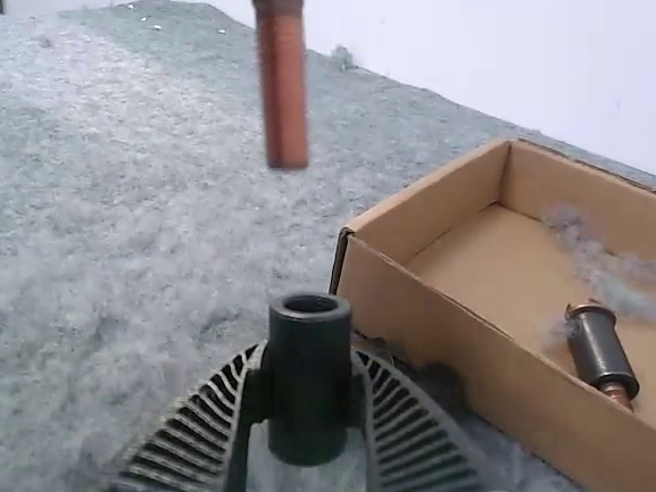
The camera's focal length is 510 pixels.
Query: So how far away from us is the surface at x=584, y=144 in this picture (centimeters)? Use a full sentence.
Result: The surface at x=584, y=144 lies at roughly 37.6 cm from the camera.
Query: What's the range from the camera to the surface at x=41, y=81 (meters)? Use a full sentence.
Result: The camera sees the surface at x=41, y=81 at a depth of 0.349 m.
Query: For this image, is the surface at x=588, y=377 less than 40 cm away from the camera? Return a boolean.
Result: true
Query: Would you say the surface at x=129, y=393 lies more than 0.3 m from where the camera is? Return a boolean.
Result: false
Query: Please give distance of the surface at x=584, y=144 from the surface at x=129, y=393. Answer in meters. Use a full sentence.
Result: The Euclidean distance from the surface at x=584, y=144 to the surface at x=129, y=393 measures 0.348 m.
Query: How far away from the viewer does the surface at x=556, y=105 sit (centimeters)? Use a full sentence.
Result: Seen from the camera, the surface at x=556, y=105 lies at a depth of 37.5 cm.
